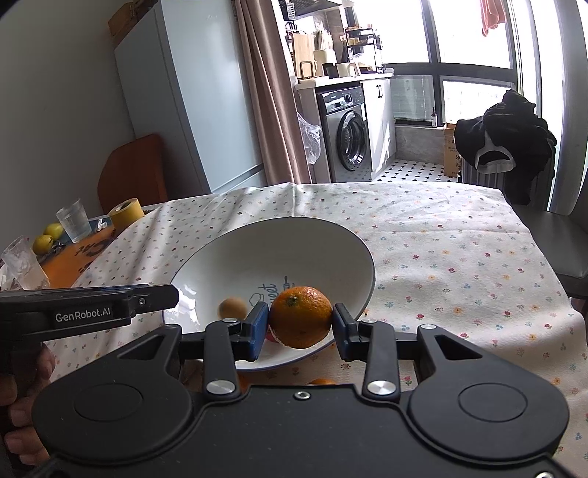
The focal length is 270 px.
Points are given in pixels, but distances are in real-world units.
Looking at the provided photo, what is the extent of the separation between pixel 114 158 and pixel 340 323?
54.63 inches

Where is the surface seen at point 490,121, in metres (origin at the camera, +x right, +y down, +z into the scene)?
(0.735, -0.473, 0.805)

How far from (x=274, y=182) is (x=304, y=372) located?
3.764ft

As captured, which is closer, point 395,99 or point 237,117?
point 237,117

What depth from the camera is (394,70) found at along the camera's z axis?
2.202 m

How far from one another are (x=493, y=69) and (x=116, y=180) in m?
2.878

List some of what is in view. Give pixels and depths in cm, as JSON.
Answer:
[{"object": "cloth-covered worktop", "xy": [459, 257], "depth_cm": 26.8}, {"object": "white bowl", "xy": [323, 235], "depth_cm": 30.2}]

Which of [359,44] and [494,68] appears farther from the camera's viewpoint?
[359,44]

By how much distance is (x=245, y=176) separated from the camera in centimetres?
117.2

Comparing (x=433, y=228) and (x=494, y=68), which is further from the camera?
(x=494, y=68)

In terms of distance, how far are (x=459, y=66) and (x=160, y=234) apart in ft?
8.732

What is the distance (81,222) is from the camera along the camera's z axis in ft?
1.805

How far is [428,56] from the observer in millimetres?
1910

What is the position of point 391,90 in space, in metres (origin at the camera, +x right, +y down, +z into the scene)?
(0.901, -1.536, 2.361)

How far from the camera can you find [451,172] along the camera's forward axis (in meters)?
2.043

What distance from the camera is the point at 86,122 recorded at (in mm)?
908

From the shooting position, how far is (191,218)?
19.09 inches

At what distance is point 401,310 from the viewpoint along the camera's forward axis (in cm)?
23.3
